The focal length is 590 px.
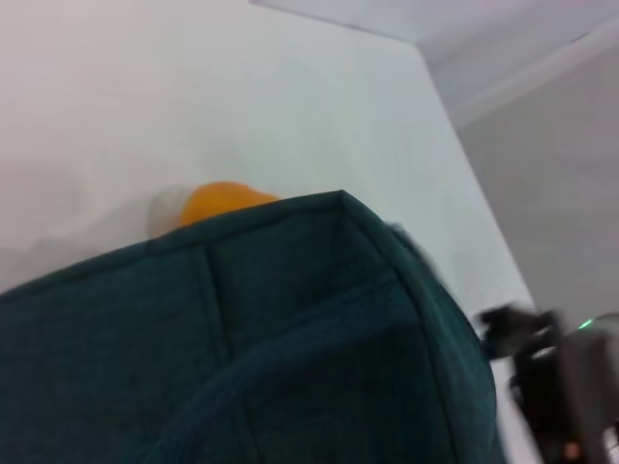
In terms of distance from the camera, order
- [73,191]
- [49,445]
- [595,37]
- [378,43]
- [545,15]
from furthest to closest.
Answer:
[595,37] > [545,15] > [378,43] > [73,191] > [49,445]

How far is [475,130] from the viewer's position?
59.94 inches

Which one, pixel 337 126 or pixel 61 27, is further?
pixel 337 126

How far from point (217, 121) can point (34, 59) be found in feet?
0.487

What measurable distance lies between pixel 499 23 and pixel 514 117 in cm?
62.0

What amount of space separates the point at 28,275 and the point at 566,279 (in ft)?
4.815

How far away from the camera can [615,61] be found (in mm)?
1321

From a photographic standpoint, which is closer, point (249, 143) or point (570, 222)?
point (249, 143)

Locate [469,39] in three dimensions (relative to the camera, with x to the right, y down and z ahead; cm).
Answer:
(25.5, -30.2, 91.3)

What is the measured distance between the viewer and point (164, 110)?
442mm

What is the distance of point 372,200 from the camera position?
24.78 inches

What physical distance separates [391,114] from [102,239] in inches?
18.42

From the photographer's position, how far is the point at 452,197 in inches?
31.23

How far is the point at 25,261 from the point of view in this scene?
31.8 cm

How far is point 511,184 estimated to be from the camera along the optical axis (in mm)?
1518

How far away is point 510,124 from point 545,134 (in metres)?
0.086

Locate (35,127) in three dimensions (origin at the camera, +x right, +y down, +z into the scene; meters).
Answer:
(-0.159, -0.064, 0.353)

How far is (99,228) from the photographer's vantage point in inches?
14.19

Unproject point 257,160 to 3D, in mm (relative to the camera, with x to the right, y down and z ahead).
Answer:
(-39, -64, 503)

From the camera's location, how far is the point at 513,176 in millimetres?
1510

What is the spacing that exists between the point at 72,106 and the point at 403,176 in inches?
16.55

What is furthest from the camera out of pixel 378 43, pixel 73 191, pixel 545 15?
pixel 545 15

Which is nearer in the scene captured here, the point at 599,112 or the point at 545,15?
the point at 545,15
